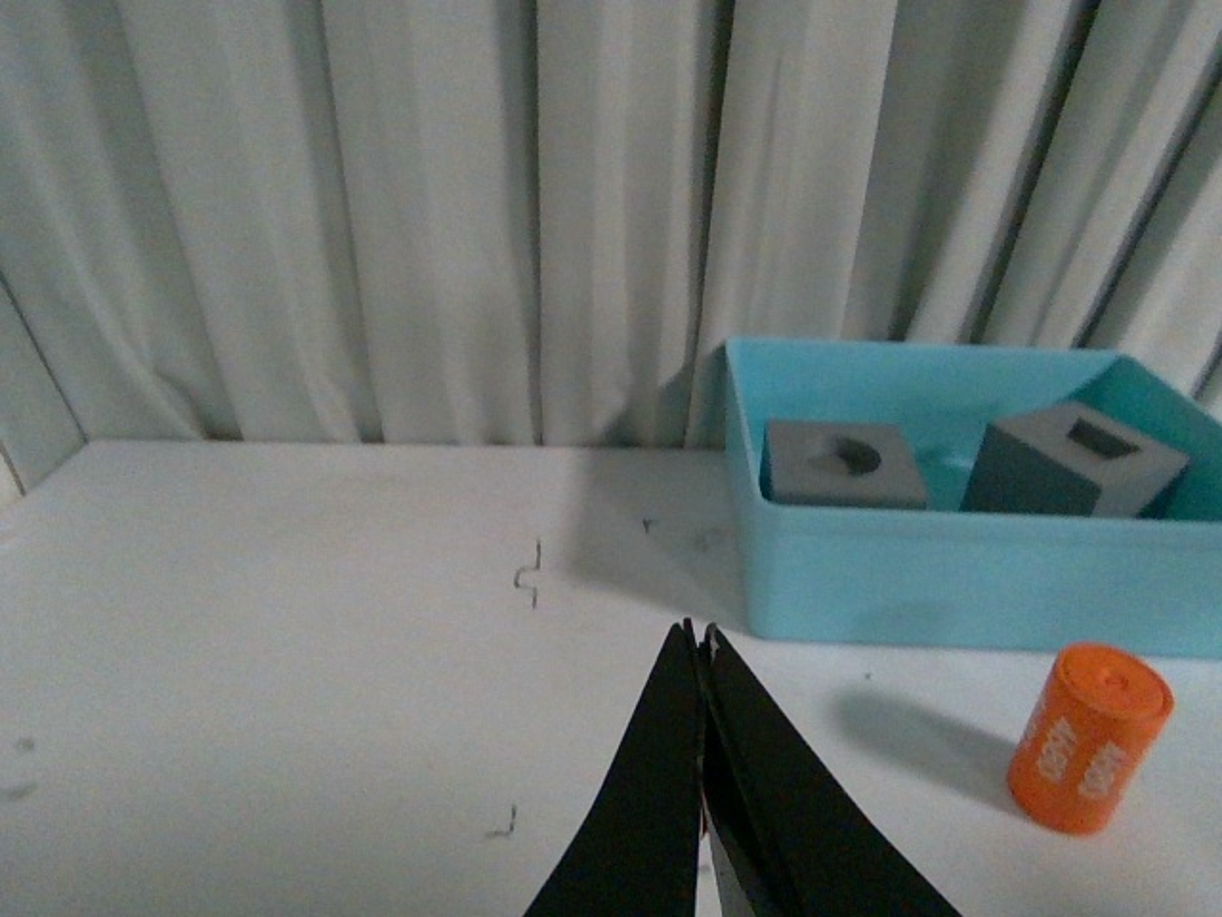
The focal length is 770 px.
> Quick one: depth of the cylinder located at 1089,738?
32.4 cm.
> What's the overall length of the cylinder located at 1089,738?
9.2 cm.
